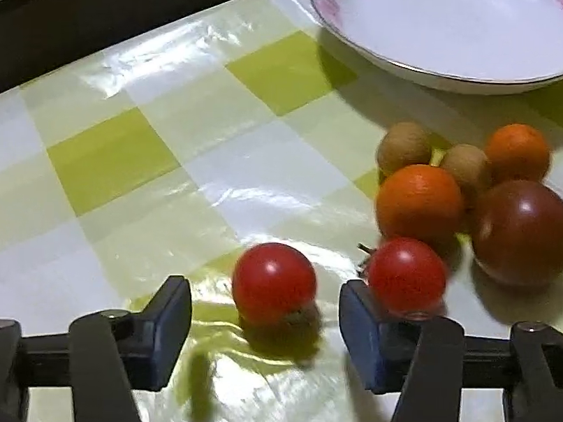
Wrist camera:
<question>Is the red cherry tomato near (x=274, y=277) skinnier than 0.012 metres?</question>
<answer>No.</answer>
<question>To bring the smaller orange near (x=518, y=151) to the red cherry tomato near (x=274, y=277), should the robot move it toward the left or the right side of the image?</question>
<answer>left</answer>
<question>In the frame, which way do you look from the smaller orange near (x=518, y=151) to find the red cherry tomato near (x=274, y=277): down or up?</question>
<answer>down</answer>
